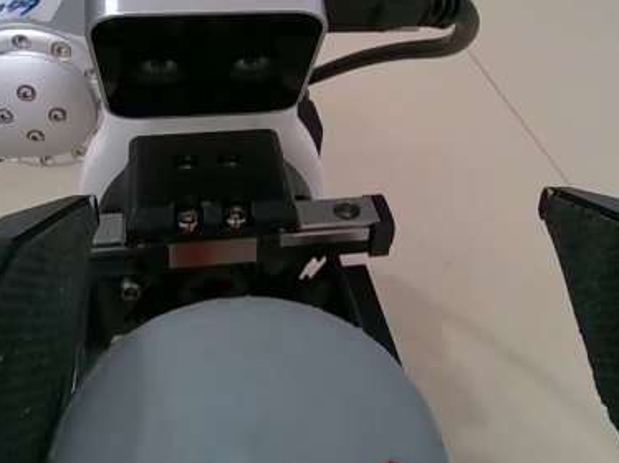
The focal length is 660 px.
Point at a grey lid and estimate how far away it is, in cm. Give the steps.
Position in the image: (237, 427)
Endpoints: (60, 425), (434, 425)
Size in pixels = 434 - 60 = 374 px
True size: about 4.7 cm
Distance = focal length * true size / size in pixels = 660 * 4.7 / 374 = 8.3 cm
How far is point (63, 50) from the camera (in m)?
0.19
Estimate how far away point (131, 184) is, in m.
0.14
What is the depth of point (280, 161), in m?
0.14
